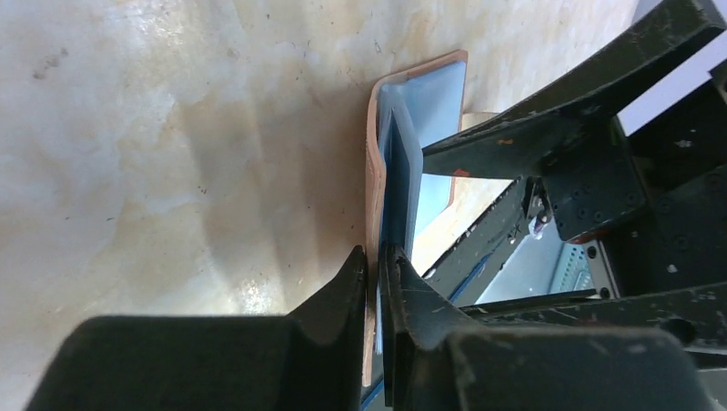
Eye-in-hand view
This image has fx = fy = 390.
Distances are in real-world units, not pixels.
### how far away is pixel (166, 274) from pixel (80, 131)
Roughly 5.2 centimetres.

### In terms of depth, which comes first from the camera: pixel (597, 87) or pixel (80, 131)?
Pixel (80, 131), it seems.

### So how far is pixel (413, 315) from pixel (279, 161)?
My estimate is 8.6 centimetres.

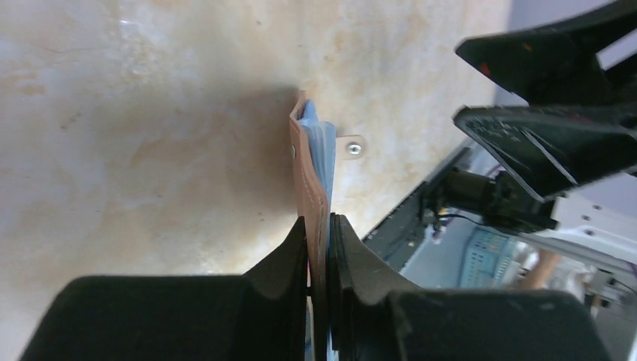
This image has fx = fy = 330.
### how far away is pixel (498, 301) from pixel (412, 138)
Roughly 38.0 centimetres.

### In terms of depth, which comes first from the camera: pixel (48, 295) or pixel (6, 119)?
Pixel (6, 119), it seems.

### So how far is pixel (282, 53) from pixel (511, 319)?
My estimate is 19.8 centimetres.

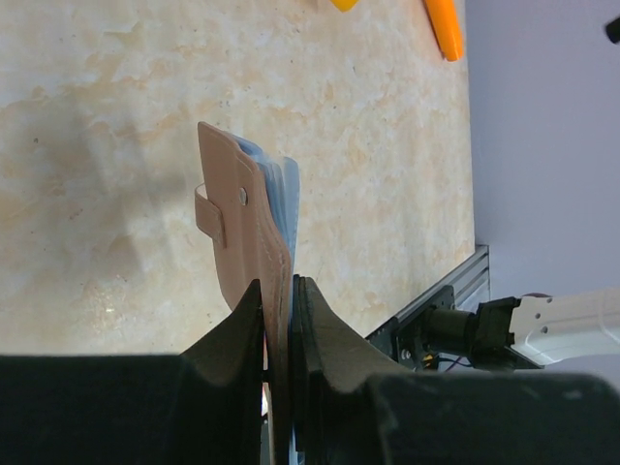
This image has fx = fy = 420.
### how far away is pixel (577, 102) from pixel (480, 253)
Roughly 29.8 centimetres.

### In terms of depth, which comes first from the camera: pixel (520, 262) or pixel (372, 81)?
Pixel (372, 81), it seems.

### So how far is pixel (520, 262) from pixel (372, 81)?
My estimate is 51.3 centimetres.

